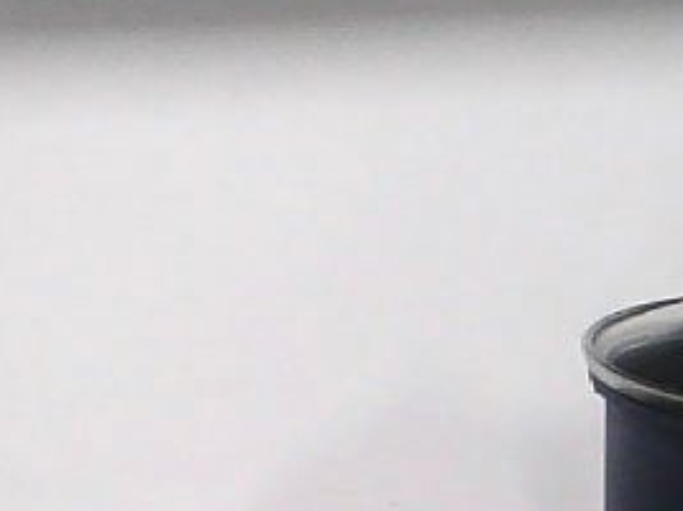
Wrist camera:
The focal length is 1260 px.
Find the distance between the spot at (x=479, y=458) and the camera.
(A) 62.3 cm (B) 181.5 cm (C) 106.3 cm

(A) 62.3 cm

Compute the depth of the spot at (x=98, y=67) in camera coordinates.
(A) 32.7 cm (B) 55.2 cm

(B) 55.2 cm

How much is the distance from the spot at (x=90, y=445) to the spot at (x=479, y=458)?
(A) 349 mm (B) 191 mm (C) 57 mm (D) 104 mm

(B) 191 mm

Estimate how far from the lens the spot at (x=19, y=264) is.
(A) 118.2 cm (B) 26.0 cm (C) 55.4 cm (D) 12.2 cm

(C) 55.4 cm

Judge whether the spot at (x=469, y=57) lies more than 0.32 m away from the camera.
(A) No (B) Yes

(B) Yes

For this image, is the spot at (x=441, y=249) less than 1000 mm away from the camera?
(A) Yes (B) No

(A) Yes

